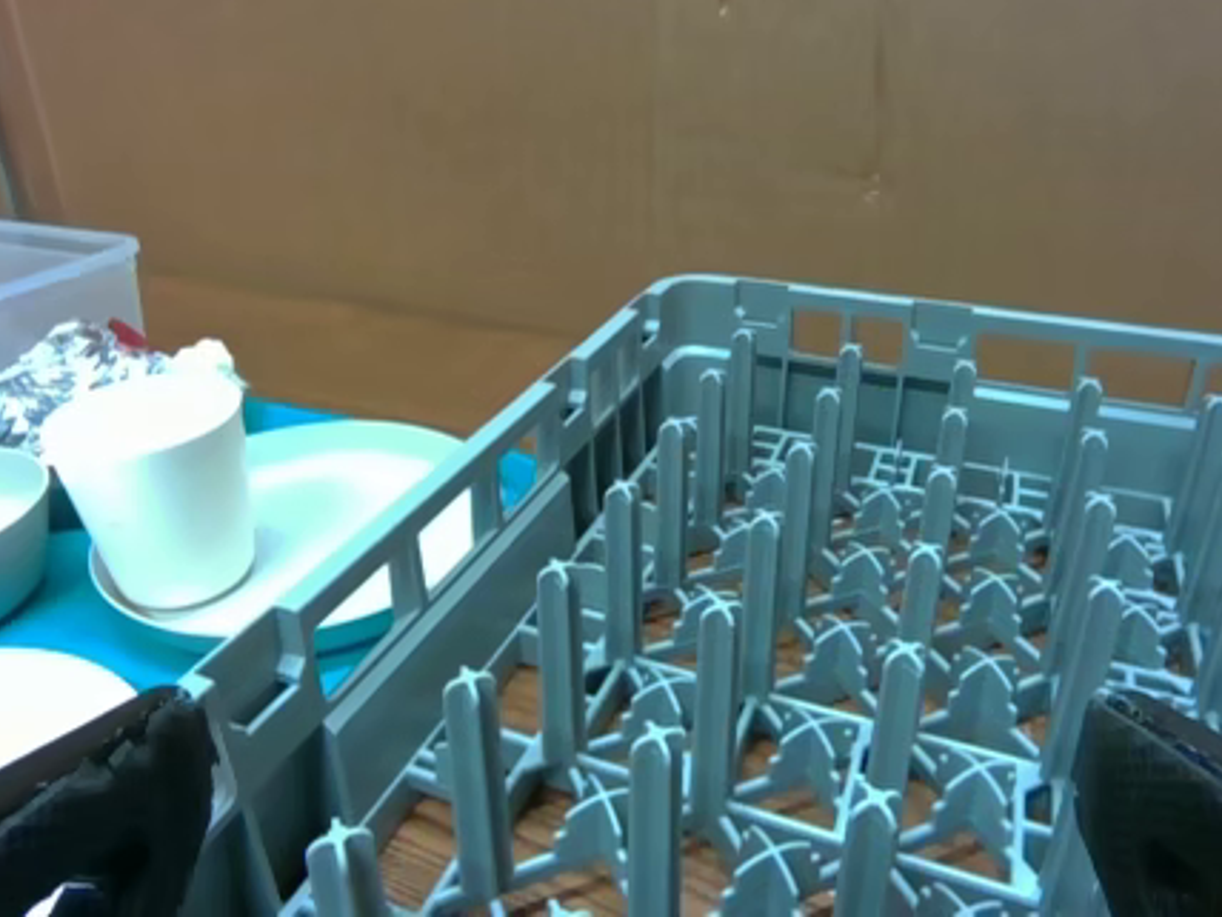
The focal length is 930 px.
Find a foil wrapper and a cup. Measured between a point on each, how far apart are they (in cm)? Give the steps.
Foil wrapper: pixel (84, 358), depth: about 46.6 cm
Cup: pixel (147, 435), depth: about 37.0 cm
Gap across the image: about 9.1 cm
Depth gap = 46.6 - 37.0 = 9.6 cm
Distance = sqrt(gap across the image^2 + depth gap^2) = sqrt(9.1^2 + 9.6^2) = 13.2 cm
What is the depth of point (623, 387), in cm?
45.8
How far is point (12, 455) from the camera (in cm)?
44.0
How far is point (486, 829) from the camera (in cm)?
25.3
